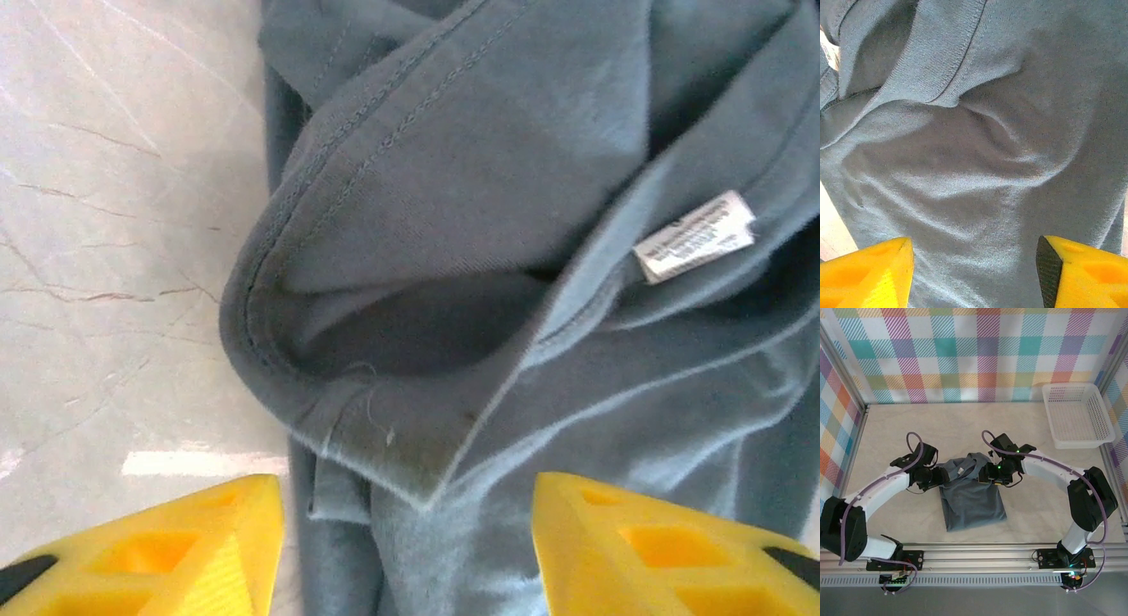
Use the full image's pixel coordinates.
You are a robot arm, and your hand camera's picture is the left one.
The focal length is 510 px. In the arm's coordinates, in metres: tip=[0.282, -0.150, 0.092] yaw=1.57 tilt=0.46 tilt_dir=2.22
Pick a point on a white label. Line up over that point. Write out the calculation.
White label: pixel (693, 237)
Where the gripper would land: (401, 492)
Error right in the image ≈ 0.082 m
Error up in the image ≈ 0.046 m
Image right, in the arm's axes = (cos(yaw), sin(yaw)) = (cos(1.57), sin(1.57)) = (0.001, 1.000)
Image up, in the arm's axes = (-sin(yaw), cos(yaw)) = (-1.000, 0.001)
Move = error right × image right + error up × image up = 0.082 × (0.001, 1.000) + 0.046 × (-1.000, 0.001) = (-0.046, 0.082) m
New position = tip + move = (0.282, -0.150) + (-0.046, 0.082) = (0.236, -0.068) m
Distance to move = √((-0.046)² + 0.082²) = 0.094 m
Lined up before the move (within 0.02 m)? 0.094 ≥ 0.02, so no
